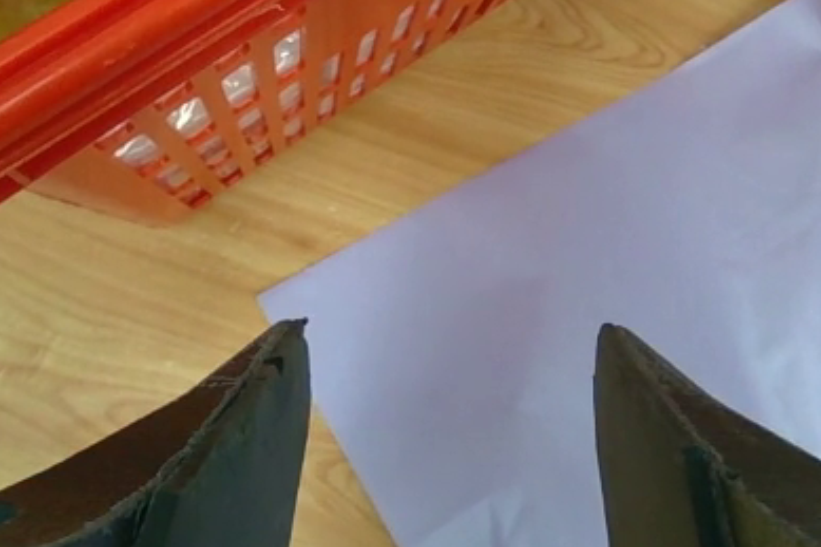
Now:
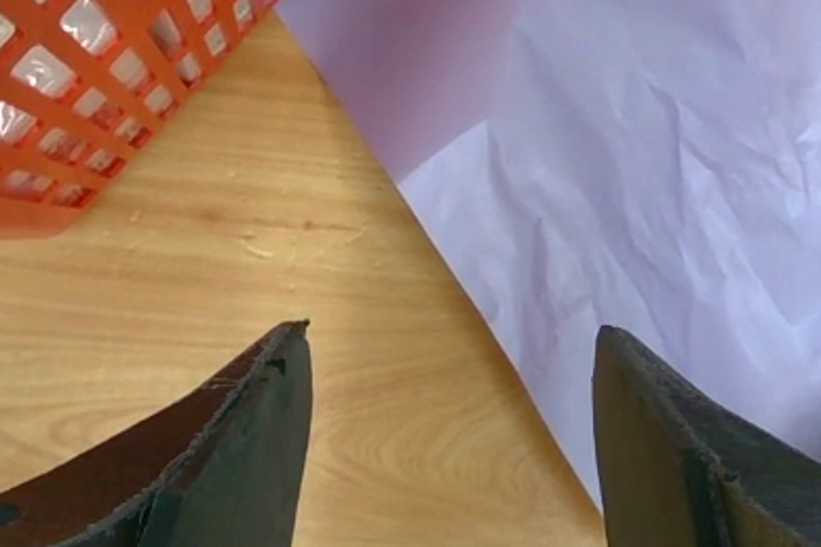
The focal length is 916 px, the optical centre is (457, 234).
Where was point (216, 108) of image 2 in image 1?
[328, 144]
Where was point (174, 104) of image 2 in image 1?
[299, 132]
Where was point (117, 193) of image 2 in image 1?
[224, 201]
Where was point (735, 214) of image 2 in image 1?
[790, 354]
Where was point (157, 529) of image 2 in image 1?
on the gripper
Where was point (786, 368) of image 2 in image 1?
hidden
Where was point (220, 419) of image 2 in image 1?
on the gripper
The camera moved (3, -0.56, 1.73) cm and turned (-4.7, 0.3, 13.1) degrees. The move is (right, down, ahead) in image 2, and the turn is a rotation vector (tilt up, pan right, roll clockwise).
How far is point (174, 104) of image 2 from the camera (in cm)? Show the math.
Match in image 1: (299, 132)
Lens distortion: small
With the camera's turn undone = (299, 132) rotated by (4.7, -0.3, -13.1) degrees = (264, 95)
Shift in x = 264 - 174 = 90 px
Pixels from centre = 264 - 457 = -193 px
Depth = (focal length · move right - pixels from centre · move ahead) / shift = (916 · 3 - (-193) · 1.73) / 90 = (2748 - (-333.89)) / 90 = 3081.89 / 90 = 34.2 cm
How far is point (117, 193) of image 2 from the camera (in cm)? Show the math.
Match in image 1: (224, 201)
Lens distortion: small
With the camera's turn undone = (224, 201) rotated by (4.7, -0.3, -13.1) degrees = (208, 181)
Shift in x = 208 - 117 = 91 px
Pixels from centre = 208 - 457 = -249 px
Depth = (focal length · move right - pixels from centre · move ahead) / shift = (916 · 3 - (-249) · 1.73) / 91 = (2748 - (-430.77)) / 91 = 3178.77 / 91 = 34.9 cm
